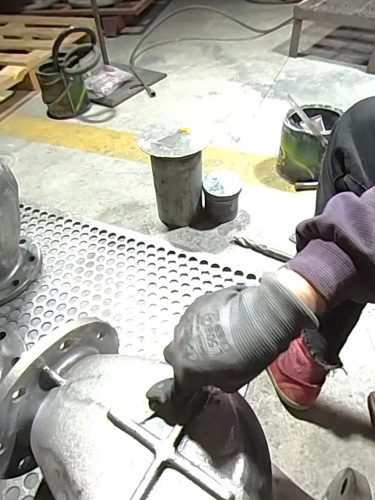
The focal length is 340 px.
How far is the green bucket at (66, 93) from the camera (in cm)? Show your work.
Edge pixels: (50, 60), (67, 119)
Physical size: about 22.2 cm
Size in the image = sqrt((67 - 50)^2 + (119 - 60)^2) = 61 px
Distance = focal length * physical size / size in the image = 340 * 22.2 / 61 = 123.7 cm
